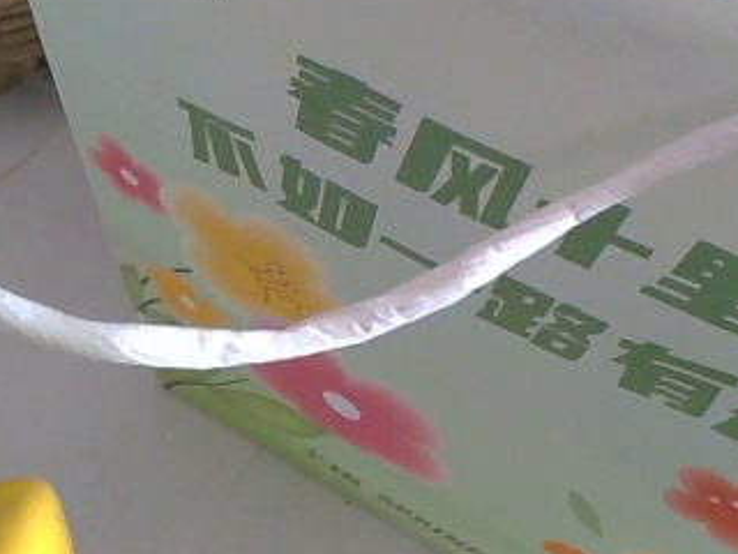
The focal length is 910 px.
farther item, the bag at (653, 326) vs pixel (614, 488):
pixel (614, 488)
